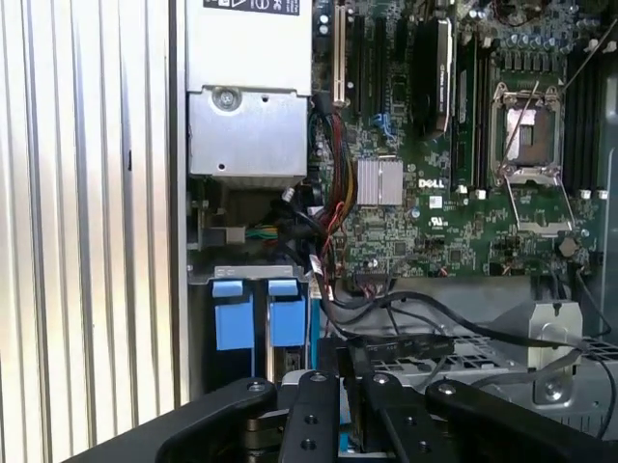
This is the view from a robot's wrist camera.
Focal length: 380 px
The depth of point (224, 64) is 20 cm.
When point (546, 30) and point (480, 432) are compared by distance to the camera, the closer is point (480, 432).
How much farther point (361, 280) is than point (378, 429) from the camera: 27 cm.
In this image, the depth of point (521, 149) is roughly 38 cm.
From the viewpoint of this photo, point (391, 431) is 8 cm away.
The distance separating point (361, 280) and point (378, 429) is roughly 28 cm.
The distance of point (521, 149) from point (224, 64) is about 32 cm.
